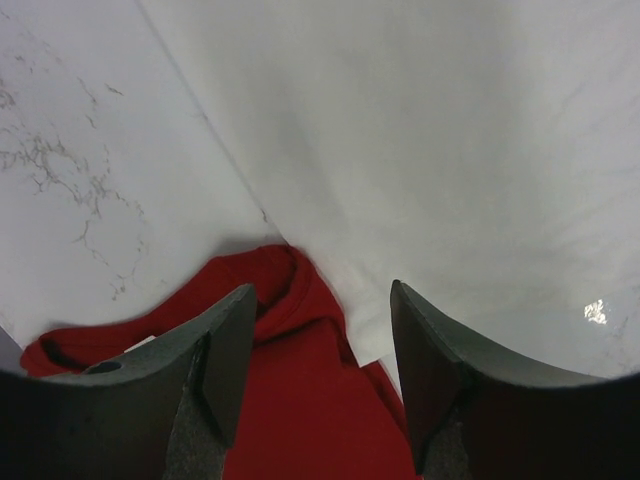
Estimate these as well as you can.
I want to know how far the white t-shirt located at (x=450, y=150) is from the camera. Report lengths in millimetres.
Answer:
181 millimetres
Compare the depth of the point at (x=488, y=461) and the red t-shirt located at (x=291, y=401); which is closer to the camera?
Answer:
the point at (x=488, y=461)
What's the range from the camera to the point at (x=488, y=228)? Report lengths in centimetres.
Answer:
19.4 centimetres
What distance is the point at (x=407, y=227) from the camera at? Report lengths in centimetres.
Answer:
19.9 centimetres
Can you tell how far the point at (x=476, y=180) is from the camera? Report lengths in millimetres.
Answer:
185 millimetres
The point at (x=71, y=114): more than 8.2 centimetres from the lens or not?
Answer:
yep
